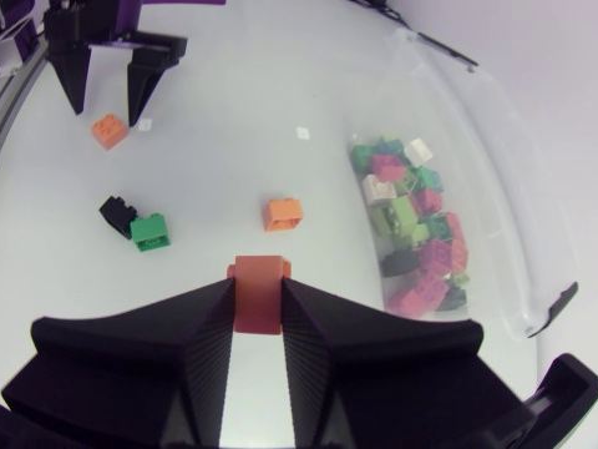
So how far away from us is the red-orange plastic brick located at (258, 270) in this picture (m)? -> From the lens, the red-orange plastic brick located at (258, 270) is about 0.100 m away.
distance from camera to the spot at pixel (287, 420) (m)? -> Looking through the camera, the spot at pixel (287, 420) is about 0.219 m away.
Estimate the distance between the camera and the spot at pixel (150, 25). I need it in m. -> The image puts the spot at pixel (150, 25) at a depth of 0.363 m.
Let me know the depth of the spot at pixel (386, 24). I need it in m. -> From where the picture was taken, the spot at pixel (386, 24) is about 0.655 m away.
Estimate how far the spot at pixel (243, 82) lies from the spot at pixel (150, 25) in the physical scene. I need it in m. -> The distance of the spot at pixel (150, 25) from the spot at pixel (243, 82) is about 0.241 m.
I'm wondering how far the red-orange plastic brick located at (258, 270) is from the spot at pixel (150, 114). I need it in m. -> The straight-line distance between the spot at pixel (150, 114) and the red-orange plastic brick located at (258, 270) is 0.296 m.
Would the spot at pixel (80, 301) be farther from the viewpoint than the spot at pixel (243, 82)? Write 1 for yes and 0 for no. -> 0
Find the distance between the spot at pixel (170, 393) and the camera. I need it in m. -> The distance between the lens and the spot at pixel (170, 393) is 0.037 m.
